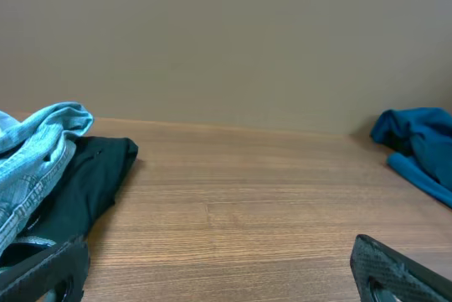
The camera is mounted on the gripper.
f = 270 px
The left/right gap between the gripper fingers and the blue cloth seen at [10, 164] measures 0.20 m to the left.
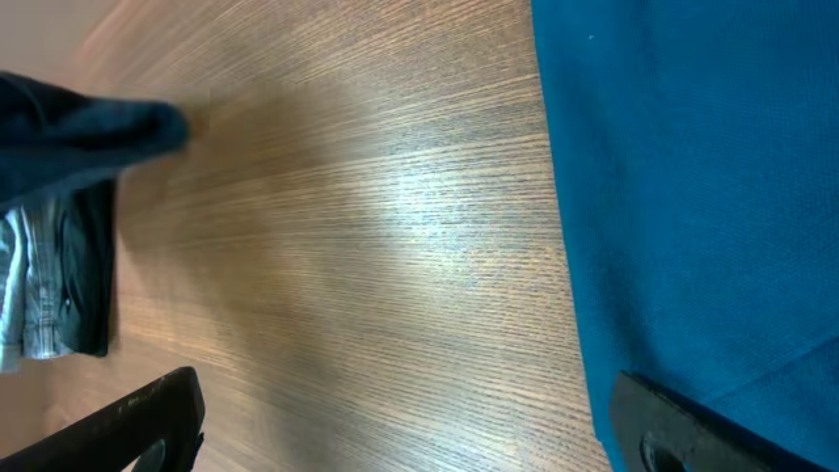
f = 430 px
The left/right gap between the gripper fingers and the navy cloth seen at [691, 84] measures 0.09 m to the right.
